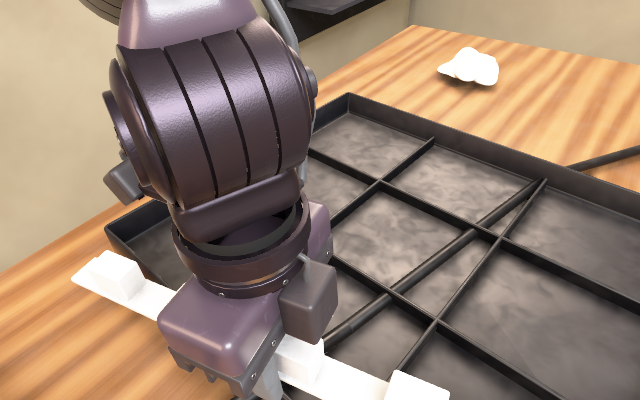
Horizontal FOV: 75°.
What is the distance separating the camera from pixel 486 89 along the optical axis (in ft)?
2.849

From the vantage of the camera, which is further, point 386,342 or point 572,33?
point 572,33

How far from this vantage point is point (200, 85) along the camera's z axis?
14.1 centimetres

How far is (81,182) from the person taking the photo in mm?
1253

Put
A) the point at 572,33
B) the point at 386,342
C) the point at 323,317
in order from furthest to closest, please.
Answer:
the point at 572,33
the point at 386,342
the point at 323,317

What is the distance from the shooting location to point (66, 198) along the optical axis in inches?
48.55

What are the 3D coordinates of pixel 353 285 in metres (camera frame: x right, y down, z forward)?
(0.038, 0.098, 0.479)

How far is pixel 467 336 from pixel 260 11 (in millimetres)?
1500

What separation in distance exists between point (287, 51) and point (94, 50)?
1.212m

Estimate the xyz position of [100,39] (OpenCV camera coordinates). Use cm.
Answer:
(-60.2, -44.0, 114.9)

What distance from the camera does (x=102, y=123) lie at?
1.240 m

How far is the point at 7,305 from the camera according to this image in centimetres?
47.9

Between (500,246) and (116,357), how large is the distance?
448 mm

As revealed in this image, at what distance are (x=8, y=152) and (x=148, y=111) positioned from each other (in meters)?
1.190

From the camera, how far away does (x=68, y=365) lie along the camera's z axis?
42.0 cm

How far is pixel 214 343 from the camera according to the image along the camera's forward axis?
19.2 centimetres

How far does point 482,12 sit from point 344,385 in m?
2.523

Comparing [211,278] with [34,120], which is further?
[34,120]

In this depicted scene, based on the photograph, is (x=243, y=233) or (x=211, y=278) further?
(x=243, y=233)

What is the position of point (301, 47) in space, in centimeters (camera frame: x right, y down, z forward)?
(-8.2, -67.8, 186.3)

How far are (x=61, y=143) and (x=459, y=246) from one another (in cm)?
112.4

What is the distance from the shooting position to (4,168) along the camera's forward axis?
1071mm

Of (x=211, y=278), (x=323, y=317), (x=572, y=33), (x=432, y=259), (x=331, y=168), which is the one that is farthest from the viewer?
(x=572, y=33)
